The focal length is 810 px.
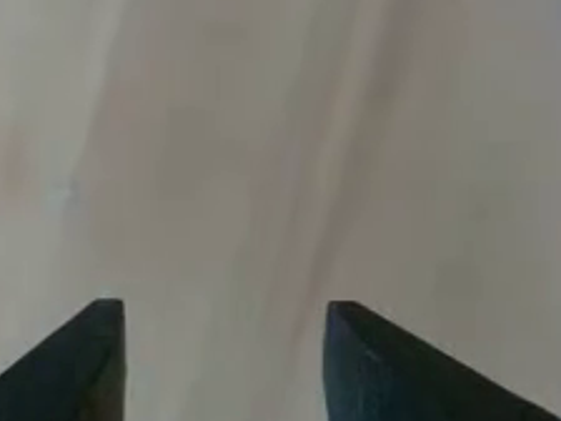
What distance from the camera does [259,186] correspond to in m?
0.201

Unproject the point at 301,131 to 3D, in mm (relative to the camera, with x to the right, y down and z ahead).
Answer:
(4, -19, 199)

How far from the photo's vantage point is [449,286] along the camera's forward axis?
194 mm

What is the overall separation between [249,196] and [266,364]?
4.1cm

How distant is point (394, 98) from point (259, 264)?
0.051 meters

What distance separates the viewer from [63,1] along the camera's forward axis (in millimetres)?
208

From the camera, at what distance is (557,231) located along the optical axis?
7.52 inches

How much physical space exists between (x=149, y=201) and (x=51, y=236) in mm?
29

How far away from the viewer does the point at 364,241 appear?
0.197 metres

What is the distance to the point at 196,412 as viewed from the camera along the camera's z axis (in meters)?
0.202

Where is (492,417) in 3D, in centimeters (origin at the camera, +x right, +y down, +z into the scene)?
(1.9, 1.9, 7.6)

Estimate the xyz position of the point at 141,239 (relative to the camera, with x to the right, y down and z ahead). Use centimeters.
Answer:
(-3.6, 0.7, 20.5)

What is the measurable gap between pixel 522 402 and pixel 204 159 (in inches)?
5.22

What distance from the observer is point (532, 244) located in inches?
7.54

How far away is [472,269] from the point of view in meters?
0.193

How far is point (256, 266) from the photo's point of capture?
0.658 ft

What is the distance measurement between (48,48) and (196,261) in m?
0.069

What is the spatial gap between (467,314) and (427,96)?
5.1 cm
